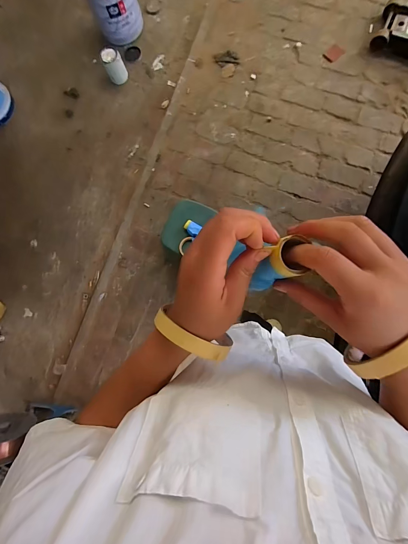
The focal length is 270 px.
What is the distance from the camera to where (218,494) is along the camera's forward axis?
17.4 centimetres

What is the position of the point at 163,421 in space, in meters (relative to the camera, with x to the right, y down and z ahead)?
(-0.034, 0.127, 0.228)

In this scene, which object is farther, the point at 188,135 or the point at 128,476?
the point at 188,135

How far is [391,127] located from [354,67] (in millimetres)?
400

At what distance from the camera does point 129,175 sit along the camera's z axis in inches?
59.46

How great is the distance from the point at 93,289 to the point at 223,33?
1.63m

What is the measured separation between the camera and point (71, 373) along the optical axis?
1.45 meters

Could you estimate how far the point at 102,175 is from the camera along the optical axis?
1.53m

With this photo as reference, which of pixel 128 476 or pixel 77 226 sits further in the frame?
pixel 77 226

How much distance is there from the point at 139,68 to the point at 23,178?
0.95 metres

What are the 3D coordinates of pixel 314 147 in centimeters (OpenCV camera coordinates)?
(60.7, -68.4, 147.5)

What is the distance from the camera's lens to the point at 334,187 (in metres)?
1.41

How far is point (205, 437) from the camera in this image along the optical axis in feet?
0.66

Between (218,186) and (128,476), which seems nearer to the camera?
(128,476)

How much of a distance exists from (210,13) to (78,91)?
88.6 cm

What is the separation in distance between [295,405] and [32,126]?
2.03 meters

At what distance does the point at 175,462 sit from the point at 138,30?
204.2cm

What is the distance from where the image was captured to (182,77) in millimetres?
1560

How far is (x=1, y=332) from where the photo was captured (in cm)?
146.0

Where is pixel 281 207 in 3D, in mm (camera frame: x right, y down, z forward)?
(416, -347, 1444)

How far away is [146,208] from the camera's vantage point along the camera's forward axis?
59.32 inches
